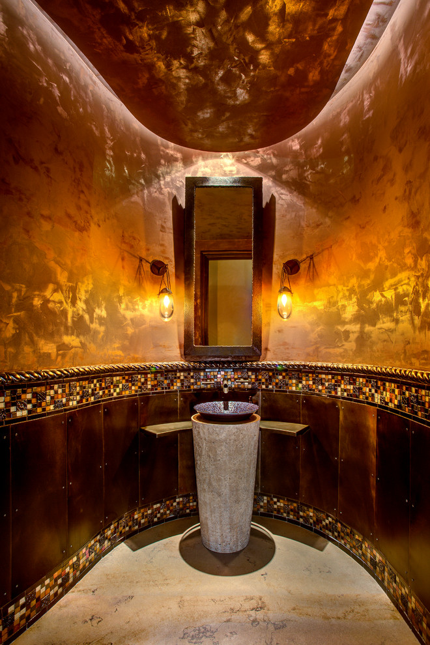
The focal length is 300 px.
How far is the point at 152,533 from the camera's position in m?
2.45

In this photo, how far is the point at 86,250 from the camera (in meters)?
2.17

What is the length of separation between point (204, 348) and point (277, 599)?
1.76 m

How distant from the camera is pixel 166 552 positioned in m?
2.21

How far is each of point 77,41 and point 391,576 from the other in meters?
3.79

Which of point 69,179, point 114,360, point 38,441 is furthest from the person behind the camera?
point 114,360

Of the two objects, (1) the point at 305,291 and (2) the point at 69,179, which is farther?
(1) the point at 305,291

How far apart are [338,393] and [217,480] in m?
1.12

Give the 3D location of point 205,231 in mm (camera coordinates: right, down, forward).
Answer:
(-88, -842, 2789)

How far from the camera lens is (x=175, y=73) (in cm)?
215

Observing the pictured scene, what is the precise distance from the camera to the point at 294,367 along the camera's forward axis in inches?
103

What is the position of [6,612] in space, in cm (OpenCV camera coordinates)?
(-103, 142, 148)

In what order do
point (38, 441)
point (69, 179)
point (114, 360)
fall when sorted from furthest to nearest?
point (114, 360) → point (69, 179) → point (38, 441)

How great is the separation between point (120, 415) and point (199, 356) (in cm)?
83

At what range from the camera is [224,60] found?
6.66 feet

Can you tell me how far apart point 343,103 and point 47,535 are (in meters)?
3.66

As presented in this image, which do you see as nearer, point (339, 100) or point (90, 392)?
point (90, 392)

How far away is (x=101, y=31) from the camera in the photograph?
185 cm

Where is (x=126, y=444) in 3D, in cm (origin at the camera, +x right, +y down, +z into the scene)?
(-70, 95, 236)

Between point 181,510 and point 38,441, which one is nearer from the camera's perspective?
point 38,441

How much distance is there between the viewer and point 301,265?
2746mm

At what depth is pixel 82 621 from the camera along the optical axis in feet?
5.33

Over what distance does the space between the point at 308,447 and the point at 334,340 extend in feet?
2.99
